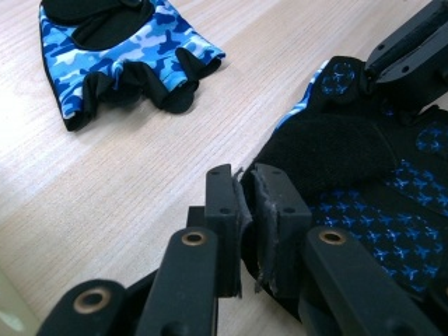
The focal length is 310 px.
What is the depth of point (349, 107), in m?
0.130
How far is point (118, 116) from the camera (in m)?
0.158
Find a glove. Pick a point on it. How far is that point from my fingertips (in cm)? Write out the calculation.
Where the fingertips would meet: pixel (245, 188), depth ≈ 11.4 cm
Glove: pixel (123, 49), depth ≈ 16.6 cm
Forward = object depth - fingertip depth = 16.6 - 11.4 = 5.2 cm
Right of the fingertips ≈ -6.2 cm
Down from the fingertips ≈ -7.3 cm
Total distance = √(forward² + right² + down²) = √(5.2² + (-6.2)² + (-7.3)²) = 10.9 cm
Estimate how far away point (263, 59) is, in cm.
17.5
